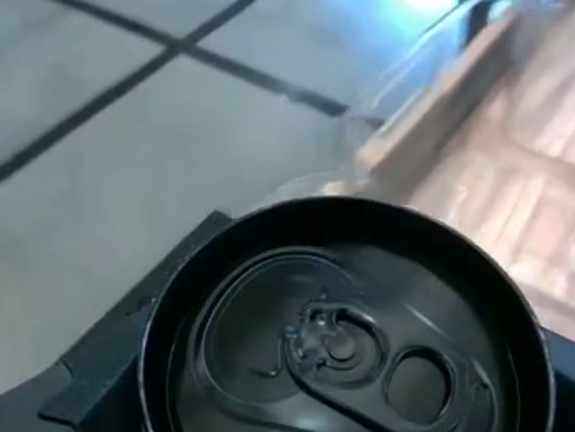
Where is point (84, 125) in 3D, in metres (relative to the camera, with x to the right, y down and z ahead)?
(-0.652, -0.288, 1.722)

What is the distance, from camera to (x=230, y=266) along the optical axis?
85 mm

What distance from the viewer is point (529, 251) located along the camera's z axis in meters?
0.318

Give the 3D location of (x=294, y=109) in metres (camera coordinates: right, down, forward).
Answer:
(0.021, -0.339, 1.730)

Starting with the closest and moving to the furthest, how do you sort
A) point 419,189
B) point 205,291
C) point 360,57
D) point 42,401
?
point 42,401
point 205,291
point 419,189
point 360,57

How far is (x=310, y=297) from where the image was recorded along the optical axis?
81 mm

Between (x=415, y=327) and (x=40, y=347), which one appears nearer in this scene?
(x=415, y=327)

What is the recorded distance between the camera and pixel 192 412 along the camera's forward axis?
0.072 metres

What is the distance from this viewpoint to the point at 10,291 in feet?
4.277

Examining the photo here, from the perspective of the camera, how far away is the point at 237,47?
6.527 ft

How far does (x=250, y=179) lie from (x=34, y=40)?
120.3 cm

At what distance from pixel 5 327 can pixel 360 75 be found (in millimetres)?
1306

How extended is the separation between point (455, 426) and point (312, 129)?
1.612 metres

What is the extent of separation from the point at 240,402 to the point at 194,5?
7.675 ft

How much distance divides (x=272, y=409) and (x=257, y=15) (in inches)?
87.17

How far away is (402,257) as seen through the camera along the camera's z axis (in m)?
0.085

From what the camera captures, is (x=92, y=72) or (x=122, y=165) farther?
(x=92, y=72)

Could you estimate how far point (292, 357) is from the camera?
74 mm

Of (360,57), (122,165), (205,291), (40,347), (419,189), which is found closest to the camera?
(205,291)

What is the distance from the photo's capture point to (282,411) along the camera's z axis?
71mm

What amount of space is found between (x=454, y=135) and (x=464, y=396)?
337mm

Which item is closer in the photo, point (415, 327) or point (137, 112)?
point (415, 327)

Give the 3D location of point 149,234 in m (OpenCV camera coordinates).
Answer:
(-0.361, 0.048, 1.402)
